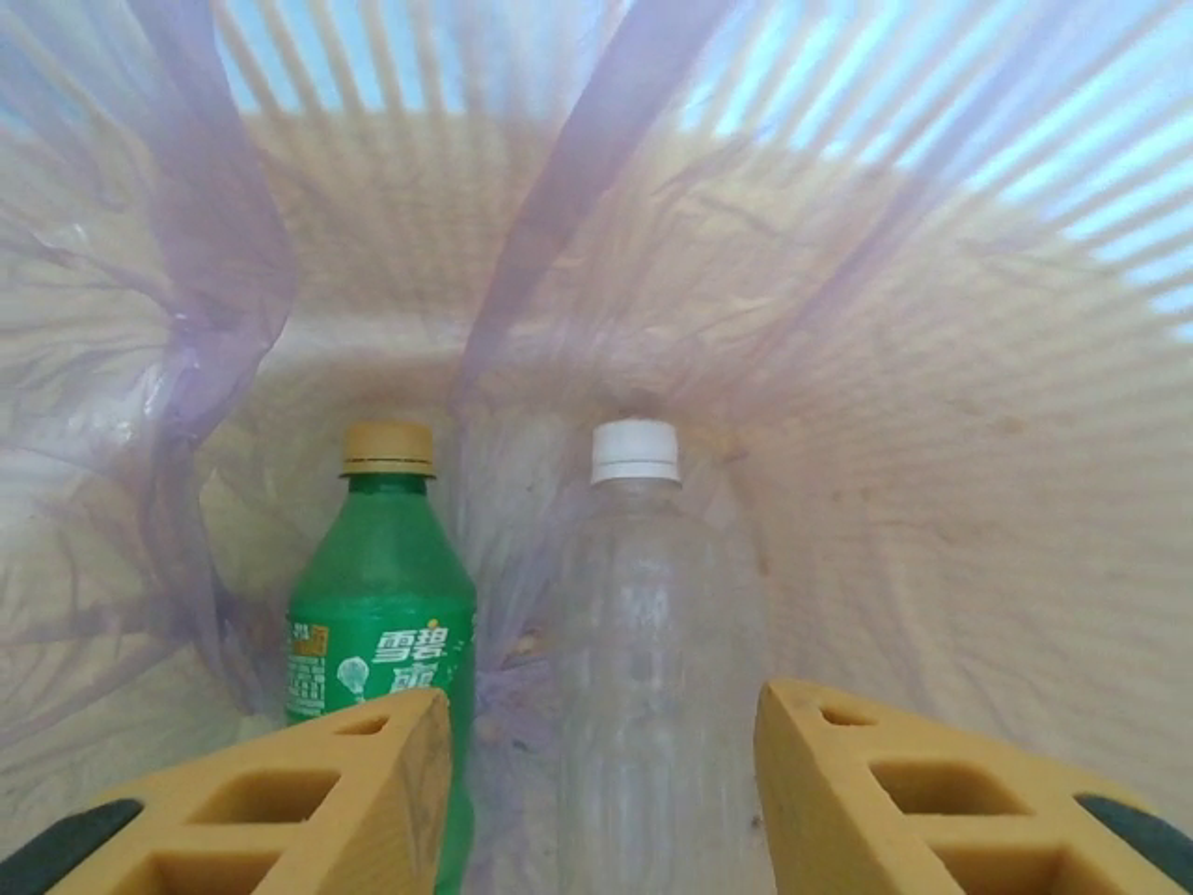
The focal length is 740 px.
### If you cut the picture in two and binned the half with the part of the bin at pixel column 932, row 245, which half, left or right, did you bin?
right

### If you kept only the pixel columns with index below width / 2, would the part of the bin at pixel column 932, row 245 still be visible?
no

